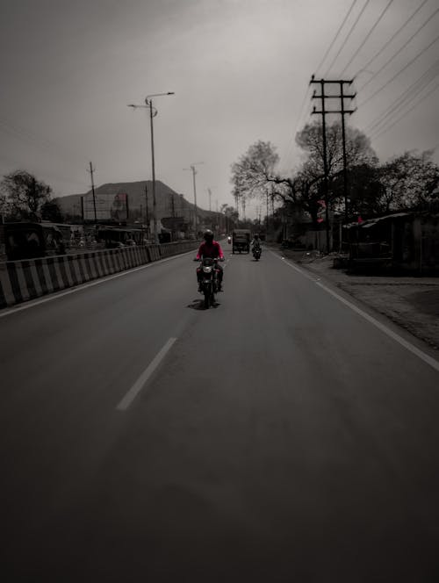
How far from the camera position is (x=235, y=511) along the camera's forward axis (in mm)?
2658

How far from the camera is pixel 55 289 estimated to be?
46.4ft

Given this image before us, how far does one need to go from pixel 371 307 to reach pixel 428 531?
8422mm

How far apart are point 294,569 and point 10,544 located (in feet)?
4.89

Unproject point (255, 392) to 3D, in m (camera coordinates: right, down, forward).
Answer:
(0.37, 1.07, 4.71)

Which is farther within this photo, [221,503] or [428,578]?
[221,503]

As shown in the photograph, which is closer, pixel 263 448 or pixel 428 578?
pixel 428 578

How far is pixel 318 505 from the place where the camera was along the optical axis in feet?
8.96

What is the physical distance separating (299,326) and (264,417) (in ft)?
14.3

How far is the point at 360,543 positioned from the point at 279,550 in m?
0.44

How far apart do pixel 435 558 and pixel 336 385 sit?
2690 millimetres

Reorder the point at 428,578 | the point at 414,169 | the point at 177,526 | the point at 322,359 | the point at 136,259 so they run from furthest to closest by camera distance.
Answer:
the point at 414,169, the point at 136,259, the point at 322,359, the point at 177,526, the point at 428,578

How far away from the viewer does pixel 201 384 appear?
4984mm

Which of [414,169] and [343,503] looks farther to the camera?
[414,169]

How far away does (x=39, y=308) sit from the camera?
34.8ft

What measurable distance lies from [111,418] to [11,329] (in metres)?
5.00

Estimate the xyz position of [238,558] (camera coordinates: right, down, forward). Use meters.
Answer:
(0.10, 1.36, 2.29)

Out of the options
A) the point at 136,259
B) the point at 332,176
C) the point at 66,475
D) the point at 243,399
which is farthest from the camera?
the point at 332,176

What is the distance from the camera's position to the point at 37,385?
501 cm

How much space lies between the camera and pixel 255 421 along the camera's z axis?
157 inches

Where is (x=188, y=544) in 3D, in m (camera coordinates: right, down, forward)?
(-0.17, 1.34, 2.38)

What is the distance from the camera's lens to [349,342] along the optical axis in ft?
22.9

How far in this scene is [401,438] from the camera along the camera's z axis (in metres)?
3.63
